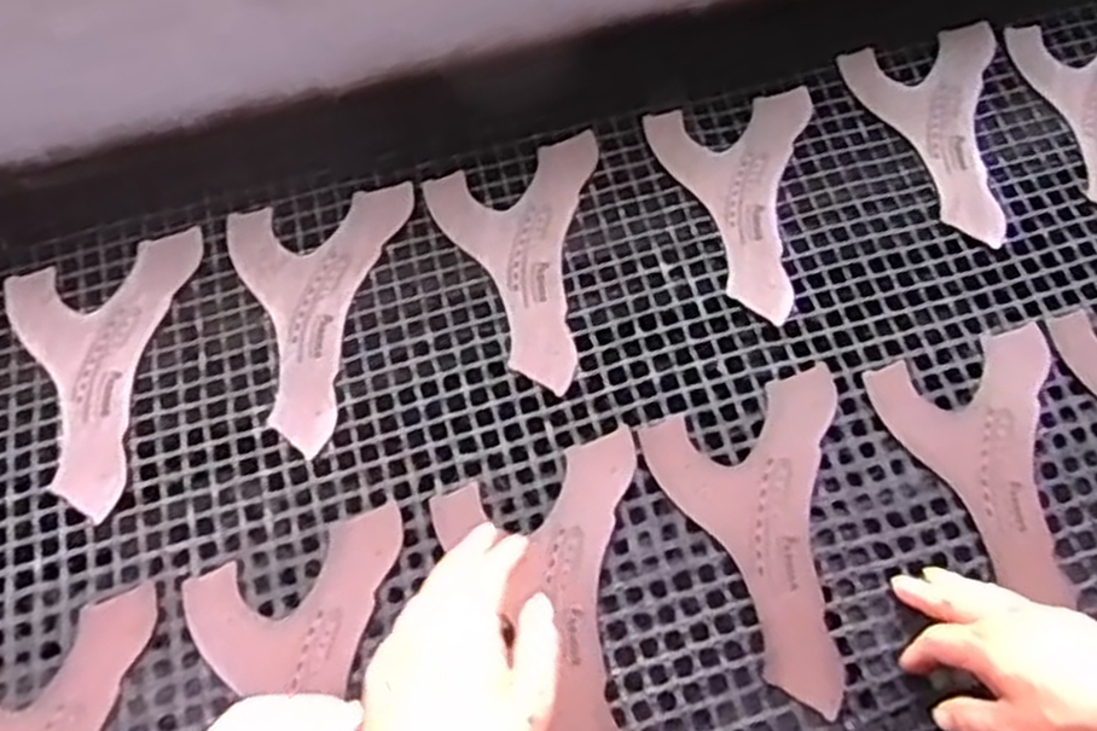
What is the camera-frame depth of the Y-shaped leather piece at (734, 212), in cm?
80.6
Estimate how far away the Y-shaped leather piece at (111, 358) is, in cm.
73.9
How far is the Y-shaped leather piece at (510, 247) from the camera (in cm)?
78.6
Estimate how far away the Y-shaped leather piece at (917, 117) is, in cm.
84.4
